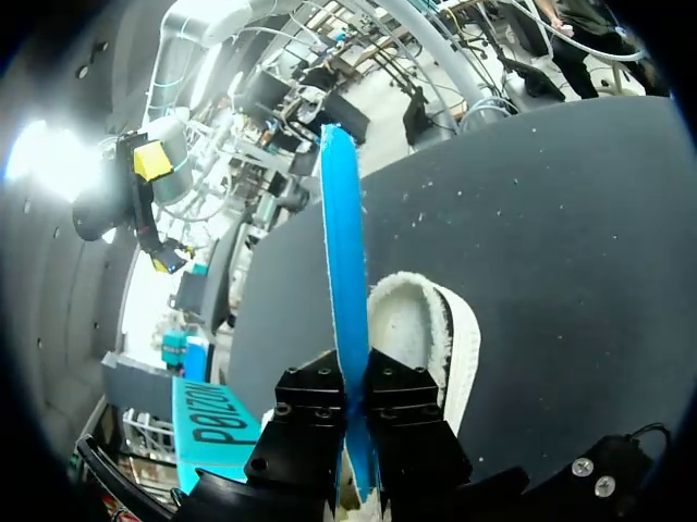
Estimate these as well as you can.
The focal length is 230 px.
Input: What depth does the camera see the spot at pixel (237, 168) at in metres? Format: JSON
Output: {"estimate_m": 3.316}
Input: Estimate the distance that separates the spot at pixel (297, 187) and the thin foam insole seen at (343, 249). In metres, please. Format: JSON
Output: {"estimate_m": 2.356}
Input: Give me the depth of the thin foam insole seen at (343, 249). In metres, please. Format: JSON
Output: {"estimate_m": 0.076}
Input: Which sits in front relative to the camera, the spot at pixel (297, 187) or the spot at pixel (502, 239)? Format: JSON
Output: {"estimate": "spot at pixel (502, 239)"}
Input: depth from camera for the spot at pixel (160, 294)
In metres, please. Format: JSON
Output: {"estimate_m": 3.436}
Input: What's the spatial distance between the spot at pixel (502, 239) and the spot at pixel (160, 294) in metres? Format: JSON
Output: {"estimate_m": 5.276}
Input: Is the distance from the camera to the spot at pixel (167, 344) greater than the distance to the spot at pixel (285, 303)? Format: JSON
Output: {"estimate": true}
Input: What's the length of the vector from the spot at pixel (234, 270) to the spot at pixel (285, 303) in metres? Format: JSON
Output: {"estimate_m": 0.901}
